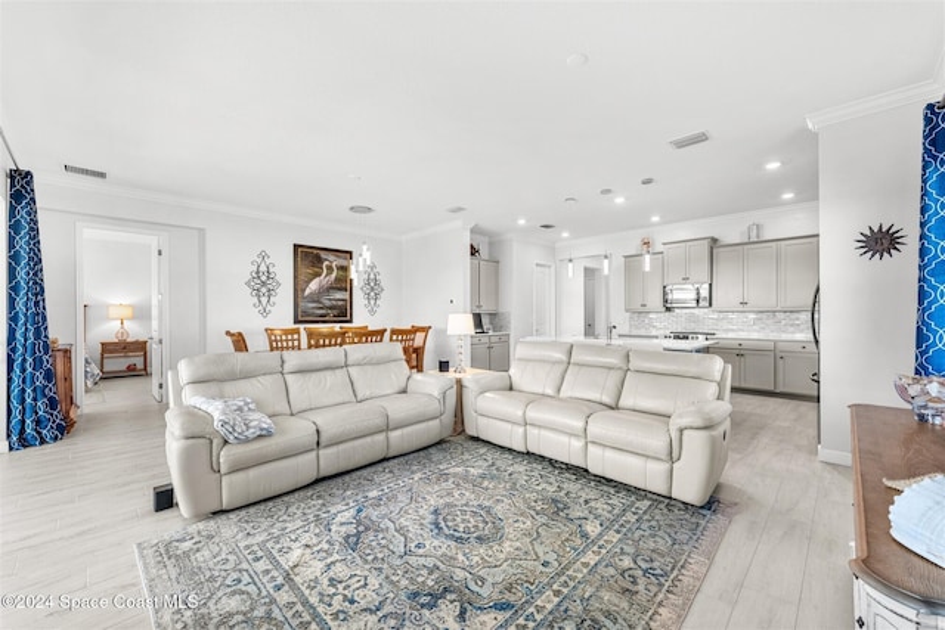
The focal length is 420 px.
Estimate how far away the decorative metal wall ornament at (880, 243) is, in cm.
306.6
